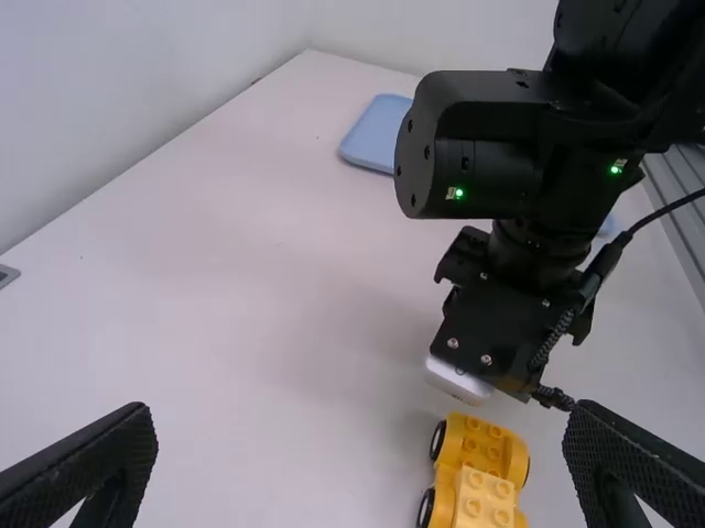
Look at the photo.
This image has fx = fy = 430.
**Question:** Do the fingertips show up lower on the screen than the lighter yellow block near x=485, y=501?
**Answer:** no

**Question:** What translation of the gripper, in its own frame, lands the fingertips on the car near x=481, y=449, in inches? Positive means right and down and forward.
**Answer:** 3.2, 6.4, 5.3

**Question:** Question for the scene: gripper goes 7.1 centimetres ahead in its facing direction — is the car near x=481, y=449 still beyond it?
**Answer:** yes

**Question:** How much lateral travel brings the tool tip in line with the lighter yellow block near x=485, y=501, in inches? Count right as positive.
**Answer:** 2.8

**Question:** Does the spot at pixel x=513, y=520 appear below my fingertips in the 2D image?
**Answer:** yes

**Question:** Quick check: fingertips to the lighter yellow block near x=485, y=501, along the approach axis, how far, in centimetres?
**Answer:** 9.1

